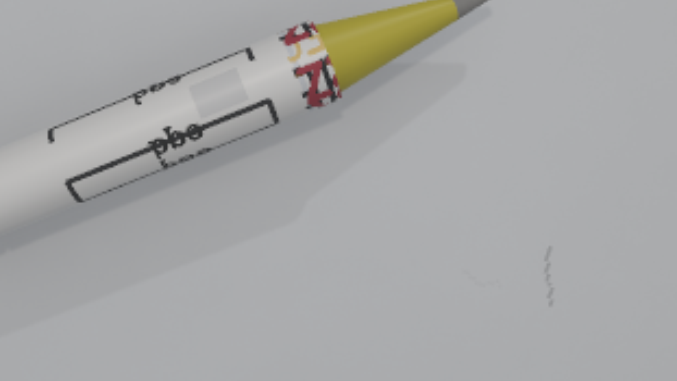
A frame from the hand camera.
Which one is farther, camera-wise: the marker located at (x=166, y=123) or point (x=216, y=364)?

point (x=216, y=364)

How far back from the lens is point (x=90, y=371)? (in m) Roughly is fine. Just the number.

0.17

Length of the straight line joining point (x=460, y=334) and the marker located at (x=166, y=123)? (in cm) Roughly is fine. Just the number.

7

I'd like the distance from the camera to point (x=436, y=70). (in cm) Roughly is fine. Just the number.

17

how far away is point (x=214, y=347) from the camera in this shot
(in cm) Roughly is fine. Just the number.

17

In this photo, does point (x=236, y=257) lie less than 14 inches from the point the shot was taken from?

Yep

